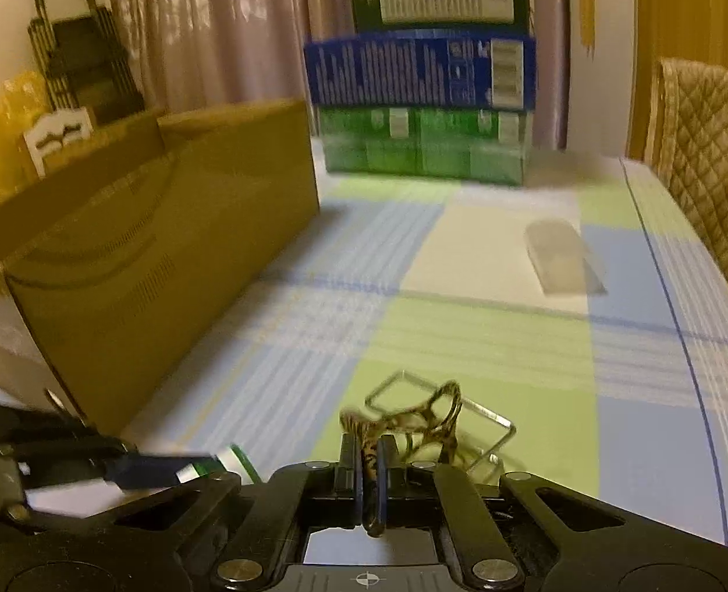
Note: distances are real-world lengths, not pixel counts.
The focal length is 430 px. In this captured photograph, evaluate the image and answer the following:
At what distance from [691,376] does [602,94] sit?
76.8 centimetres

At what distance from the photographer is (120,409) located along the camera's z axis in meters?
0.23

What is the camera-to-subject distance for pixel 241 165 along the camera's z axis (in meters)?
0.33

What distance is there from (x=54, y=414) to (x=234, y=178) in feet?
0.73

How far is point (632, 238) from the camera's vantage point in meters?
0.39

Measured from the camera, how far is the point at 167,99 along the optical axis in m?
1.73

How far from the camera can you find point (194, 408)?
0.25m

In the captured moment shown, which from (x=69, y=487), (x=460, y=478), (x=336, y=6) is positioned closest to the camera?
(x=460, y=478)

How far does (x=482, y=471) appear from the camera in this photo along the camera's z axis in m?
0.20

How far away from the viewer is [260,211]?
0.37 m

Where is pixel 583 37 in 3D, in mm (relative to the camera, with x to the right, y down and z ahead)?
(524, -644, 828)

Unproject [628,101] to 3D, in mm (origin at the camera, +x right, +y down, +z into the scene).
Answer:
(427, -329, 567)

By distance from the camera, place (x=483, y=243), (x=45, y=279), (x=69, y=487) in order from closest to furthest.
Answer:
(x=45, y=279) → (x=69, y=487) → (x=483, y=243)

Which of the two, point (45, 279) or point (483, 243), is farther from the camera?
point (483, 243)

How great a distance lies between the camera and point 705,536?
0.453ft

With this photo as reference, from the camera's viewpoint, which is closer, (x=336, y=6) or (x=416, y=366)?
(x=416, y=366)

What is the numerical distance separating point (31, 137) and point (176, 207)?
4.766 ft

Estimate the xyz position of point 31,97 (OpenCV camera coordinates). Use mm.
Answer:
(-1238, -789, 1159)

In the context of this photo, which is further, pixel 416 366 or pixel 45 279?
pixel 416 366

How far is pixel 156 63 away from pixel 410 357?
2.02 m

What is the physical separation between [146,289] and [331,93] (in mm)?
380

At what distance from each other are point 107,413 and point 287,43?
1610mm

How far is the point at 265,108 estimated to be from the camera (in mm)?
419
